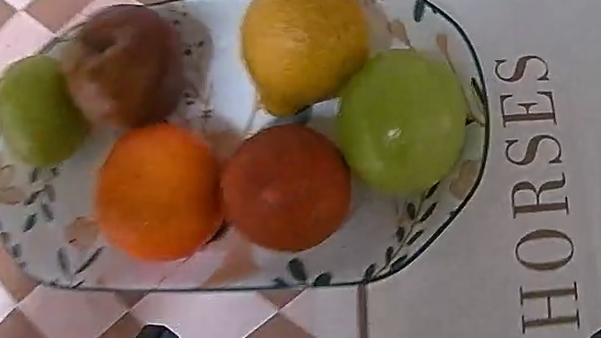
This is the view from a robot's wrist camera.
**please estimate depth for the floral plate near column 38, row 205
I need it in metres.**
From where the picture was taken, the floral plate near column 38, row 205 is about 0.278 m away.

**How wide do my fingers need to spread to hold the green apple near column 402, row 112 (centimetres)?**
From the image, the width of the green apple near column 402, row 112 is estimated at 5.3 cm.

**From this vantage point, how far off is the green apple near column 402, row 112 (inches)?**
Measured from the camera, the green apple near column 402, row 112 is 8.8 in away.

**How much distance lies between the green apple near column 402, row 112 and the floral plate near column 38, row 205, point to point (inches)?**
The vector from the green apple near column 402, row 112 to the floral plate near column 38, row 205 has a length of 8.6 in.

